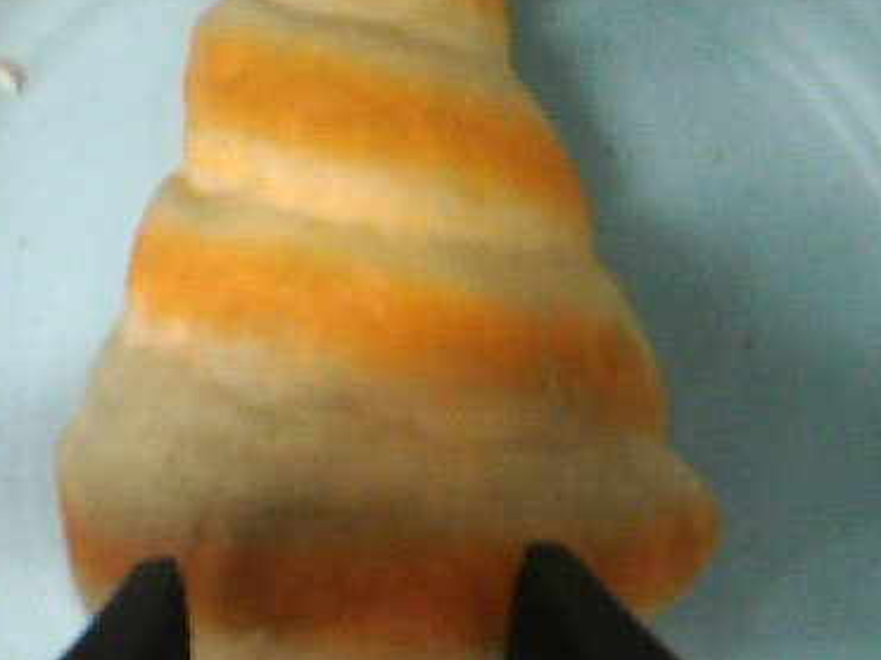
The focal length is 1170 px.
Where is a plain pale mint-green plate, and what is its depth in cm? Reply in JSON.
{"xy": [829, 110], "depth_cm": 17.2}
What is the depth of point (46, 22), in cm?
17.4
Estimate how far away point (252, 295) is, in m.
0.135
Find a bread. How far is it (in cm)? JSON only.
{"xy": [376, 378], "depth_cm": 13.2}
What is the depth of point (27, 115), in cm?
17.7
